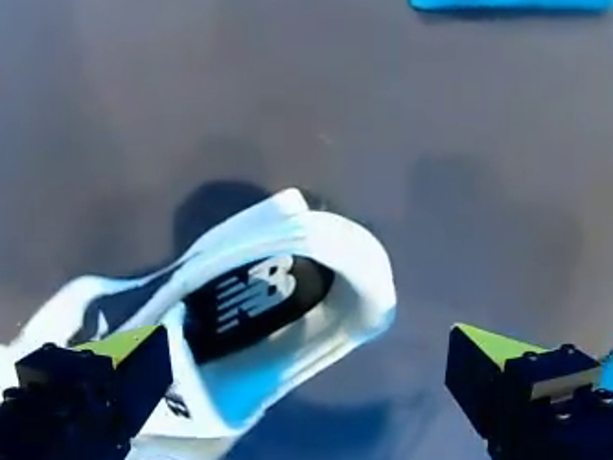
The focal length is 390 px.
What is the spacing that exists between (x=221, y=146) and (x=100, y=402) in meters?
0.197

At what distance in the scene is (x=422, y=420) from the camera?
0.974 ft

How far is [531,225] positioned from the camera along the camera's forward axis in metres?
0.301

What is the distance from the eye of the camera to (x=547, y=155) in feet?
0.984

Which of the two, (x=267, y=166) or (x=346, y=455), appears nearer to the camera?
(x=267, y=166)

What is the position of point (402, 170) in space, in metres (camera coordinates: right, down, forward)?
(0.069, -0.042, 0.270)

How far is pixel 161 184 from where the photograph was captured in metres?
0.238

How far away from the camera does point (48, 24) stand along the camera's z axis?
0.679ft

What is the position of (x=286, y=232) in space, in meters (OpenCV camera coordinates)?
(-0.009, 0.001, 0.173)

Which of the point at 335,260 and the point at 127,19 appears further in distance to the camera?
the point at 127,19

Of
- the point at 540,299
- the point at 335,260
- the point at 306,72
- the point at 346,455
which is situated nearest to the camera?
the point at 335,260

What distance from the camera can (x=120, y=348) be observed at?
8.6 cm

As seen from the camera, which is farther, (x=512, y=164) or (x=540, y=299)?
(x=540, y=299)

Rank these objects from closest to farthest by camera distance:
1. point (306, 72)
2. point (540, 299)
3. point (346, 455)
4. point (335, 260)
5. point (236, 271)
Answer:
1. point (335, 260)
2. point (236, 271)
3. point (306, 72)
4. point (346, 455)
5. point (540, 299)

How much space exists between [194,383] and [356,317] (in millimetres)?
73

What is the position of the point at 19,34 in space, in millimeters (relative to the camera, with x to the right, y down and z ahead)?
(-216, -138, 202)

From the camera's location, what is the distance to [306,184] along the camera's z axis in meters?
0.257

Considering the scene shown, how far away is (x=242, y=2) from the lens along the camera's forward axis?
0.235 meters

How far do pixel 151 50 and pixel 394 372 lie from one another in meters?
0.296

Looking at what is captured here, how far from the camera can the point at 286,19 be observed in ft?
0.796

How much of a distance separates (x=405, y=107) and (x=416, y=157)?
3.7 centimetres

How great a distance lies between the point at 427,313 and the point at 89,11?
0.339m

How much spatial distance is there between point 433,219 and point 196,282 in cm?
18.5
